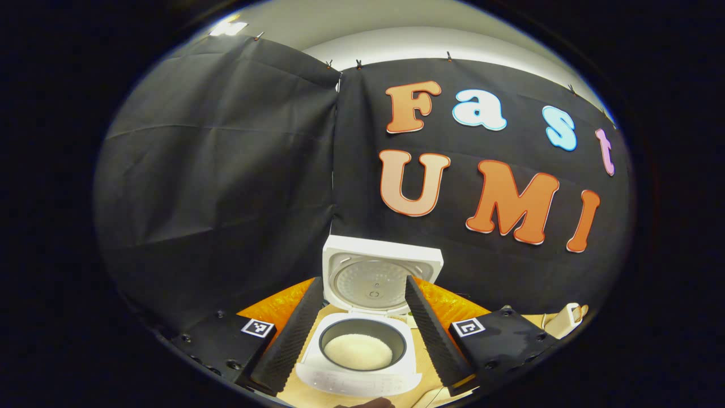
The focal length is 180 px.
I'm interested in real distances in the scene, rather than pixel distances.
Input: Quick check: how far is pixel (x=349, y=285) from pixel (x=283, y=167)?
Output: 60.6 cm
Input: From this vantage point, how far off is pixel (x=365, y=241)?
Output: 33.1 cm
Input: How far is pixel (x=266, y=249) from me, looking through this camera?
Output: 69.3 cm
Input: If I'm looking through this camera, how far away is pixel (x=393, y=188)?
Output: 81.0 cm
